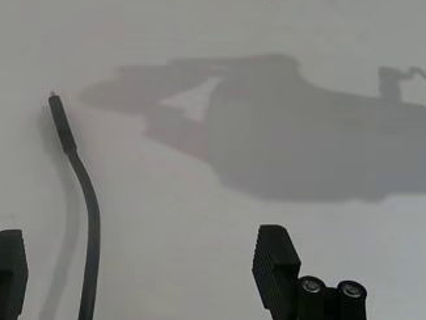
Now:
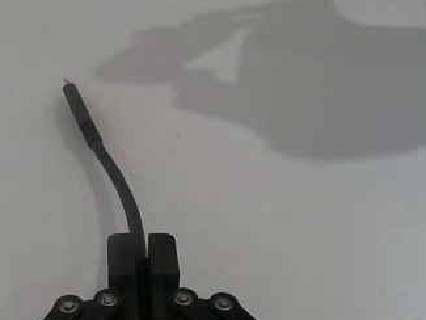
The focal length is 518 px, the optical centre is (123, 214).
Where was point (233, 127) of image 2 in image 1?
[194, 162]
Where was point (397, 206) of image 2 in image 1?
[324, 247]
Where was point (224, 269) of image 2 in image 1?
[167, 284]
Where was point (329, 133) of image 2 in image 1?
[276, 177]
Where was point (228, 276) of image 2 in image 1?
[169, 290]
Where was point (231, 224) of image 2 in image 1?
[179, 246]
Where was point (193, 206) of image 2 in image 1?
[148, 226]
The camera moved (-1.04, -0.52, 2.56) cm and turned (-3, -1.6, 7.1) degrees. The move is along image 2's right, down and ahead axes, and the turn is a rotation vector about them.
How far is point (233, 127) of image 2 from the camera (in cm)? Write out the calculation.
In image 1: (194, 162)
Lens distortion: small
With the camera's turn undone = (194, 162) rotated by (3, 1.6, -7.1) degrees = (201, 125)
Disparity in x = 201 - 233 = -32 px
Pixels from centre = 201 - 123 = 78 px
Depth = (focal length * move right - pixels from centre * move ahead) / disparity = (518 * (-1.04) - 78 * 2.56) / (-32) = (-538.72 - 199.68) / (-32) = -738.4 / (-32) = 23.1 cm
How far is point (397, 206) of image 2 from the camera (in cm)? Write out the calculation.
In image 1: (324, 247)
Lens distortion: small
With the camera's turn undone = (324, 247) rotated by (3, 1.6, -7.1) degrees = (342, 194)
Disparity in x = 342 - 397 = -55 px
Pixels from centre = 342 - 123 = 219 px
Depth = (focal length * move right - pixels from centre * move ahead) / disparity = (518 * (-1.04) - 219 * 2.56) / (-55) = (-538.72 - 560.64) / (-55) = -1099.36 / (-55) = 20.0 cm
